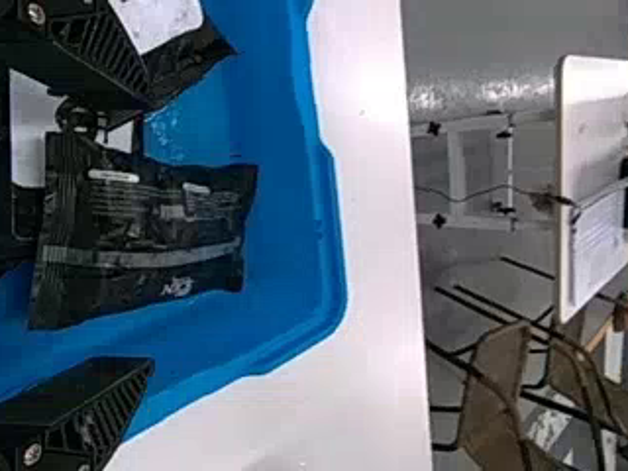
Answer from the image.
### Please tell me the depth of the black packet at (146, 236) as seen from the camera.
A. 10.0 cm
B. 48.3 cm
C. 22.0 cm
C

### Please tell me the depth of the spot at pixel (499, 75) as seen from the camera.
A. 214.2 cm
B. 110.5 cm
A

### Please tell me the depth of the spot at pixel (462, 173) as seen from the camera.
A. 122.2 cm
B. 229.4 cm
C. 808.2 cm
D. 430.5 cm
A

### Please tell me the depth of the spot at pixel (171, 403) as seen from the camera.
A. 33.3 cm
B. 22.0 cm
B

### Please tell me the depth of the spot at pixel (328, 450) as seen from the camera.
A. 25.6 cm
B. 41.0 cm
B

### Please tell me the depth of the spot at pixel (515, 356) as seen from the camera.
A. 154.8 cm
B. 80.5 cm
A

